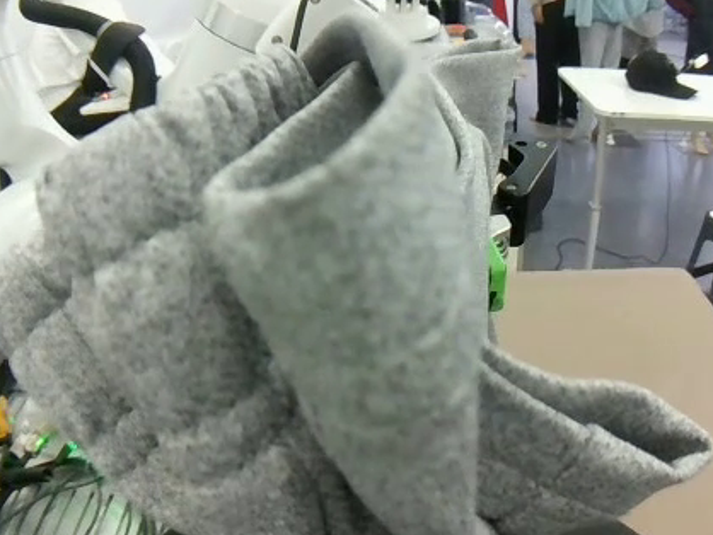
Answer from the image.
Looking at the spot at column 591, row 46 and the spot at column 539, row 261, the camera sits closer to the spot at column 539, row 261.
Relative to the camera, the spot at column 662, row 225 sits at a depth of 2.9 m.
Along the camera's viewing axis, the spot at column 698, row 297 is 0.8 m out.
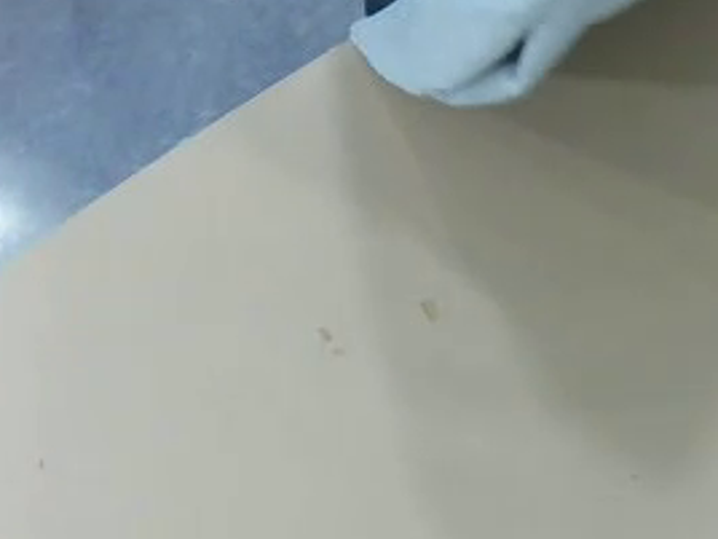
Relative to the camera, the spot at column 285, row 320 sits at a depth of 0.5 m.
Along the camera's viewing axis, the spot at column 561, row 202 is 0.5 m out.
